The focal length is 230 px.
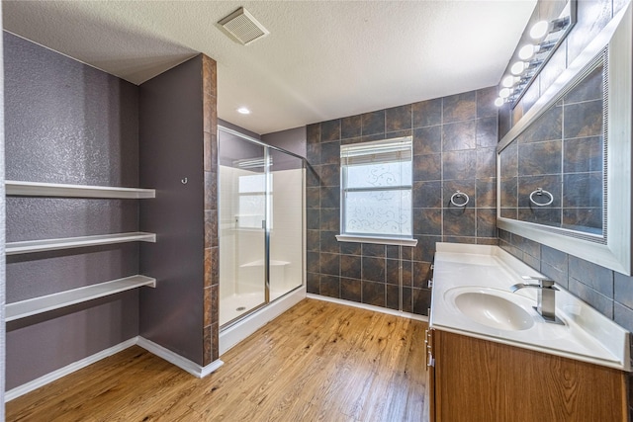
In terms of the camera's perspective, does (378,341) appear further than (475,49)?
Yes

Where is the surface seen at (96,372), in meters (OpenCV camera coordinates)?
(-1.67, 1.22, 1.77)

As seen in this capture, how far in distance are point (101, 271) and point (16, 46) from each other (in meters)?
1.63

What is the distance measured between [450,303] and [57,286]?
2.62 metres

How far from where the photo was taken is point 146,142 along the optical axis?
208 centimetres

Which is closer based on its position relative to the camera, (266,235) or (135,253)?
(135,253)

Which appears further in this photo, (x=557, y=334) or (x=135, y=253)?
(x=135, y=253)

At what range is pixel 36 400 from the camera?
1507mm

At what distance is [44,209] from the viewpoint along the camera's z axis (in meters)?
1.65

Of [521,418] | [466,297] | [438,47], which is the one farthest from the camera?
[438,47]

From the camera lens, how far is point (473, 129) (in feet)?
7.63

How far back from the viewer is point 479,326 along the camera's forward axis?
94 cm

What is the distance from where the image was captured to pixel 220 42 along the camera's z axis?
5.30ft

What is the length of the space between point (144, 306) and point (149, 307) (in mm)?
80

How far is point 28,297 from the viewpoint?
1.58 m

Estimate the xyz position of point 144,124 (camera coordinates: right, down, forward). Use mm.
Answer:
(-1539, -780, 2096)

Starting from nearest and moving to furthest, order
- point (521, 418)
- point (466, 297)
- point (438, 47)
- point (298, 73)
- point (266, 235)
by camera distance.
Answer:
1. point (521, 418)
2. point (466, 297)
3. point (438, 47)
4. point (298, 73)
5. point (266, 235)

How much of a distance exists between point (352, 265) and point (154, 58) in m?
2.77

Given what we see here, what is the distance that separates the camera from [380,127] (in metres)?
2.79

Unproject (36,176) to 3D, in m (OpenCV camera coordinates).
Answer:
(-1.93, -0.24, 1.61)

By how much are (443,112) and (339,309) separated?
2.51m

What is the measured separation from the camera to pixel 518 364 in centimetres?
84

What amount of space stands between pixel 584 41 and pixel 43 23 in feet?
9.37
